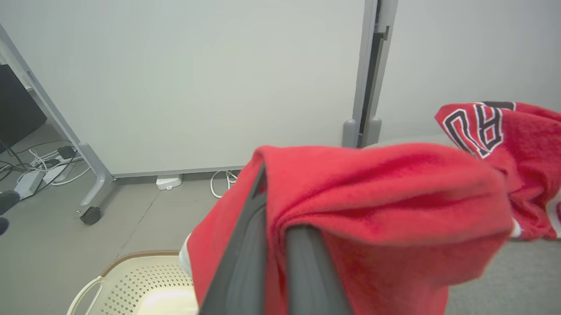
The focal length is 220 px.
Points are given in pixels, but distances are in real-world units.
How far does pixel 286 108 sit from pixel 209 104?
23.6cm

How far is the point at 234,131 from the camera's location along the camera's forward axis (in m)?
0.718

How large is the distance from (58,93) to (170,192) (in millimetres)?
479

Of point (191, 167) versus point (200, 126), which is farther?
point (191, 167)

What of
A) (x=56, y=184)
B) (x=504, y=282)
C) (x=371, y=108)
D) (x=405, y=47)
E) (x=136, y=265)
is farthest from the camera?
(x=56, y=184)

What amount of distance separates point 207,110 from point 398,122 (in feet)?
1.999

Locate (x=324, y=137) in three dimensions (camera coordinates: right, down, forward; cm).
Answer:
(15.6, -6.5, 72.6)

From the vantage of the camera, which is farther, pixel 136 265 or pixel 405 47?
pixel 405 47

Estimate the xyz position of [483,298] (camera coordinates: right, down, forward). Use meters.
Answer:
(0.188, 0.131, 0.183)

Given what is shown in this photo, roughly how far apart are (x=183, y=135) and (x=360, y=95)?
0.588 m

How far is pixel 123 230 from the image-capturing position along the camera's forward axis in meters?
0.723

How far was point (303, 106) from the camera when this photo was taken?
0.658 m

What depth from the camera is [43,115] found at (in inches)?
62.51

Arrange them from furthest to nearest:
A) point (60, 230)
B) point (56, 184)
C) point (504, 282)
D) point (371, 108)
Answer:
point (56, 184) → point (60, 230) → point (371, 108) → point (504, 282)

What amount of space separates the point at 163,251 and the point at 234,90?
45.3cm

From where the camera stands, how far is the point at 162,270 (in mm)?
509

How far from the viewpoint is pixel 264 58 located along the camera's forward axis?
57.2 cm

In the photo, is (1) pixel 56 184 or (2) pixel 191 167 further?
(1) pixel 56 184

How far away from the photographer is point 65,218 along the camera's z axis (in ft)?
2.582

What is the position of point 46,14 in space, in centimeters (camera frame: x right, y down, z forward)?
(-59.6, -36.5, 50.1)

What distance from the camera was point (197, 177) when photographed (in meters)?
0.902

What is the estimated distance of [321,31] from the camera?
0.530m

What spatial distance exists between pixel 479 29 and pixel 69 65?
3.641 ft
